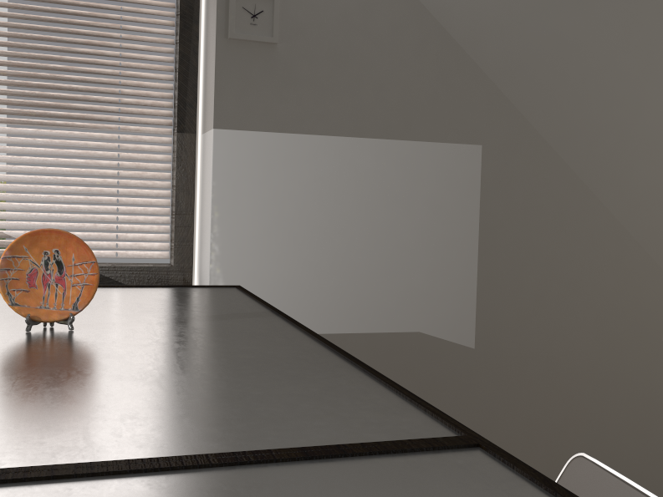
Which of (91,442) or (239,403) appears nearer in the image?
(91,442)

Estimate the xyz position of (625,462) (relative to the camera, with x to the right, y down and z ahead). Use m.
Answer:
(1.34, 0.98, 3.36)

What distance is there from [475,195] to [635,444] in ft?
4.65

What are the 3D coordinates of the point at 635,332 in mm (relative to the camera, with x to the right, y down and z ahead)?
(1374, 381, 3329)

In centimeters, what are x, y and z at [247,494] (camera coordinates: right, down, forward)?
(-8, 22, 67)

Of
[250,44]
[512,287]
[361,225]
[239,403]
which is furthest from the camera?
[512,287]

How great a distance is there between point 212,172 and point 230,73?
1.19 ft

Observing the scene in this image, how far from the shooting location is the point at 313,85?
9.14 ft

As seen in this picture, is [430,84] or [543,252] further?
[543,252]

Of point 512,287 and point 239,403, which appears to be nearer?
point 239,403

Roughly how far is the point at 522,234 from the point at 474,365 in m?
0.59

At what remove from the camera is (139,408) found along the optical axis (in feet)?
3.04

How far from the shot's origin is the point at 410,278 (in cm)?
297

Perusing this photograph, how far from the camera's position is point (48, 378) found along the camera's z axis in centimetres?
105

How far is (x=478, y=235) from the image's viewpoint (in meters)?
3.05

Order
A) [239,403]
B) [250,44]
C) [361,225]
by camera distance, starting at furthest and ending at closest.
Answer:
[361,225]
[250,44]
[239,403]

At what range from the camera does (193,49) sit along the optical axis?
2905 millimetres

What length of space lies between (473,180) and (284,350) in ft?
6.20

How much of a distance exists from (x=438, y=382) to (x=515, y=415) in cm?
41

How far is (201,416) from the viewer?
899 millimetres

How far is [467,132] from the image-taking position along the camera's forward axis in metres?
3.00

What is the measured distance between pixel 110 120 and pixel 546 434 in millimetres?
2239

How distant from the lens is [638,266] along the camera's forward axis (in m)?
3.31
